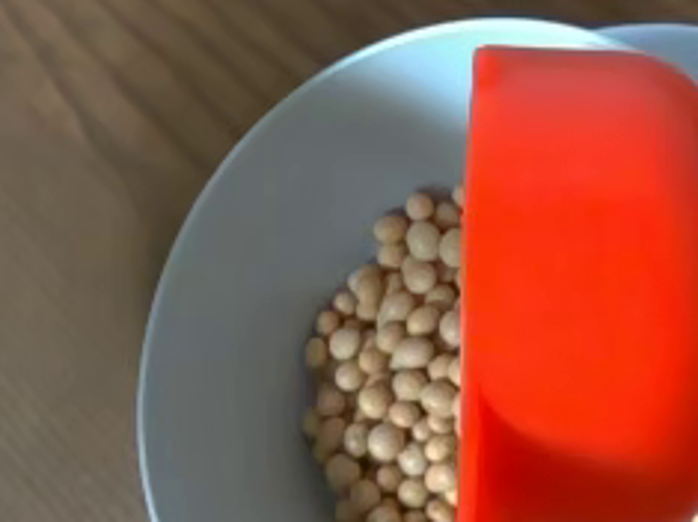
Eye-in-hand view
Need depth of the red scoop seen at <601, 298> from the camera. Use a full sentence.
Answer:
Seen from the camera, the red scoop seen at <601, 298> lies at a depth of 9.0cm.
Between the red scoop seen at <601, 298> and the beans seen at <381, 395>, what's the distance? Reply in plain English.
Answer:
Straight-line distance, the red scoop seen at <601, 298> to the beans seen at <381, 395>: 10.7cm.
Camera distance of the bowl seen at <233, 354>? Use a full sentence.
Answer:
The bowl seen at <233, 354> sits 19.3cm from the camera.
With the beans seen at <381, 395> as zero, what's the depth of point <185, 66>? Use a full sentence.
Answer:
The additional distance from the camera to point <185, 66>, beyond the beans seen at <381, 395>, is 12.1cm.
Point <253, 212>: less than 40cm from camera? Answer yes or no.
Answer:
Yes.
